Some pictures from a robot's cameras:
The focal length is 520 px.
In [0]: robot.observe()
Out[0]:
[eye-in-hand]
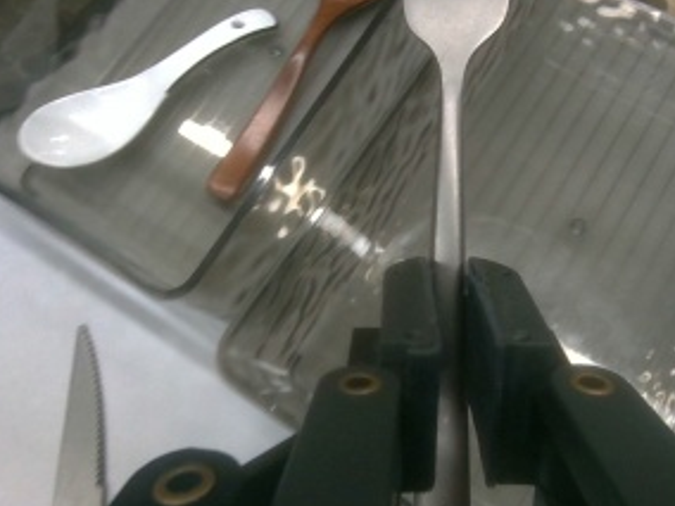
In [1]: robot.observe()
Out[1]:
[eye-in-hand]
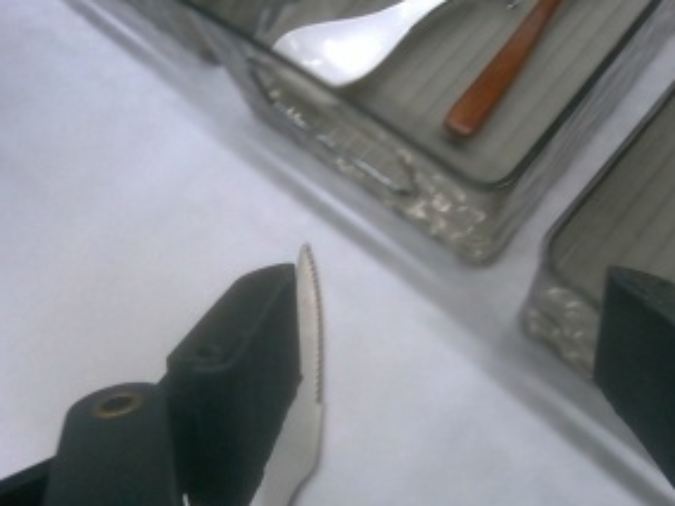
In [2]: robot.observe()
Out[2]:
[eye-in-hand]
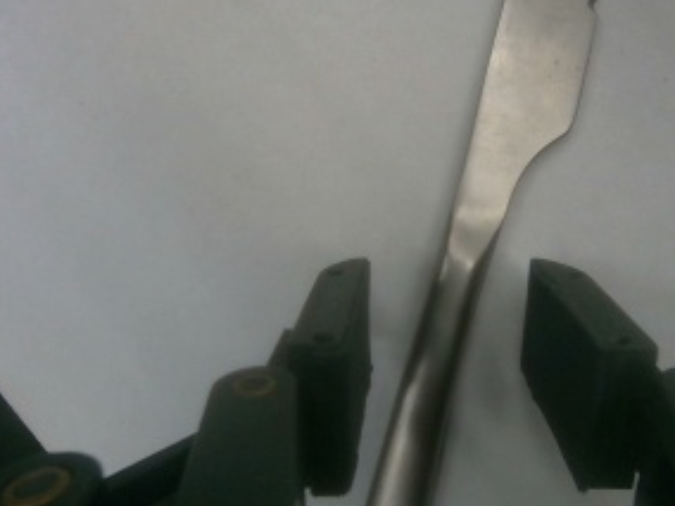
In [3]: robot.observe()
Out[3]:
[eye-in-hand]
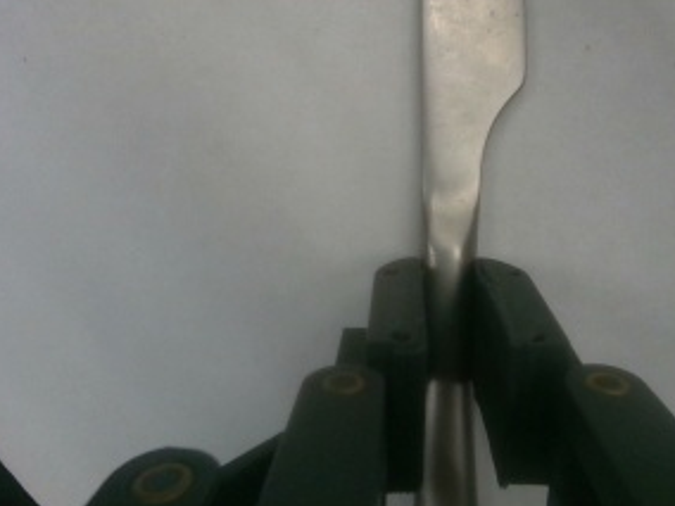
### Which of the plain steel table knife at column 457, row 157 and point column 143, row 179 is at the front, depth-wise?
plain steel table knife at column 457, row 157

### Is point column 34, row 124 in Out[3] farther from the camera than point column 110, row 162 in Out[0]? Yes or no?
No

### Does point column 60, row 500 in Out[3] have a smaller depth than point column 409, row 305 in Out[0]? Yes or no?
No

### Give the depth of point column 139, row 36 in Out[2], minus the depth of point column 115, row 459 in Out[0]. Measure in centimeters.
-10.2

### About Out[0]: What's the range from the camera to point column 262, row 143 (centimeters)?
25.6

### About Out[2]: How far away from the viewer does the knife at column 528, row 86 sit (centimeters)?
10.9

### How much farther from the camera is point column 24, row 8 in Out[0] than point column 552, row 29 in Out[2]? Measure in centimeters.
15.8

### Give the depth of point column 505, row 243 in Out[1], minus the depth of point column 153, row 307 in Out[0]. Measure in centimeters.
-3.9

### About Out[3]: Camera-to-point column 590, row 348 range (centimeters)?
10.4

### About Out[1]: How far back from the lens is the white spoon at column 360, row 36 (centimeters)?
25.6

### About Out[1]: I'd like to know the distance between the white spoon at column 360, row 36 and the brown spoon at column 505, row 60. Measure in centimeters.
7.2

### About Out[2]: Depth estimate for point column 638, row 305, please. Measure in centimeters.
10.6

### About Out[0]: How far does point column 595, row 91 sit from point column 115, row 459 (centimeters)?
28.2

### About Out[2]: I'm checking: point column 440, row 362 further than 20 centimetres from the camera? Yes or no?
No

